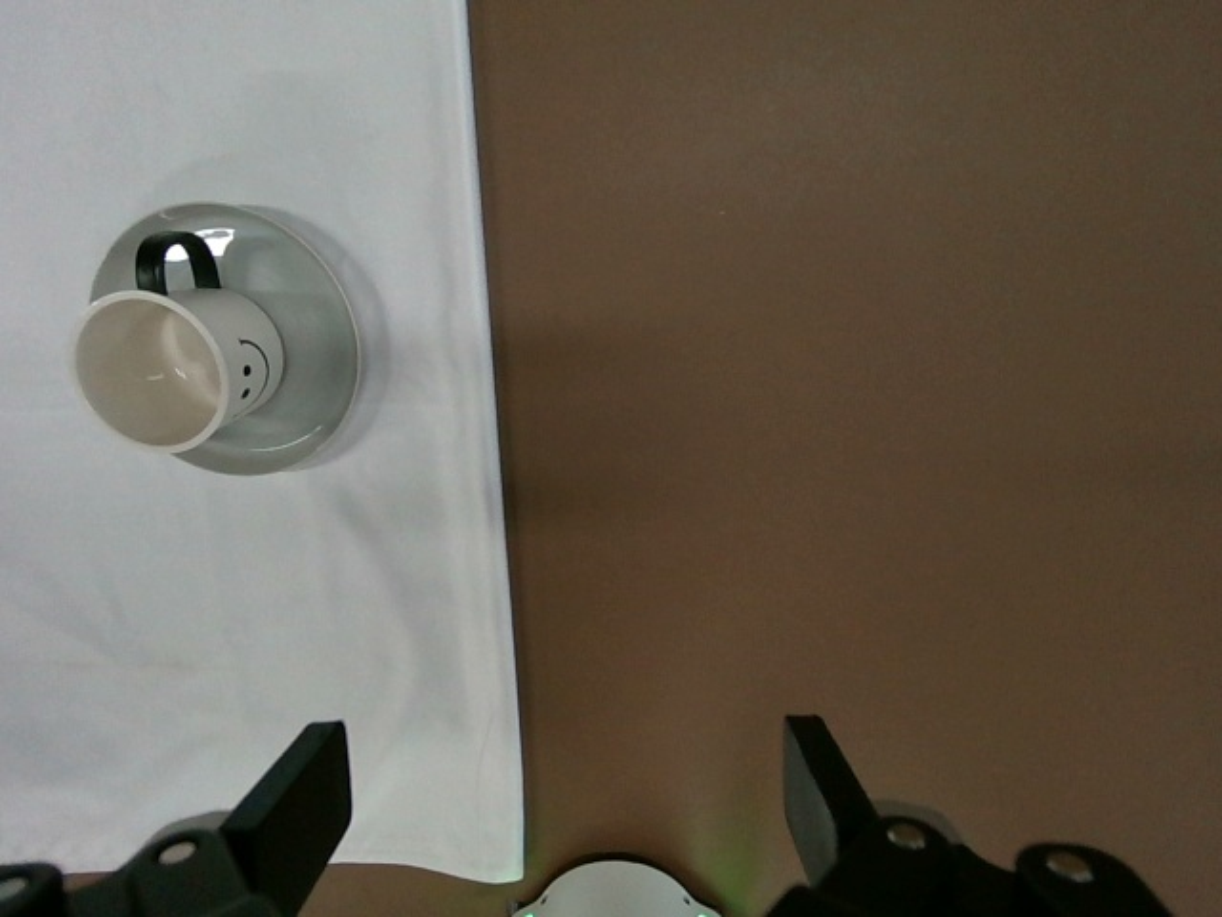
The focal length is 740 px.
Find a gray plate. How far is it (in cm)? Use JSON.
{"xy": [264, 262], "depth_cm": 49.0}
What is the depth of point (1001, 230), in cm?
47.2
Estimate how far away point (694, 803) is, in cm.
61.8
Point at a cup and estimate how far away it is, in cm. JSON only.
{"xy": [176, 363], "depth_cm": 51.8}
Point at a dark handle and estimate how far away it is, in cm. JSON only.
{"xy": [149, 256], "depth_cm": 42.7}
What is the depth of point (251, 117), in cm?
46.9
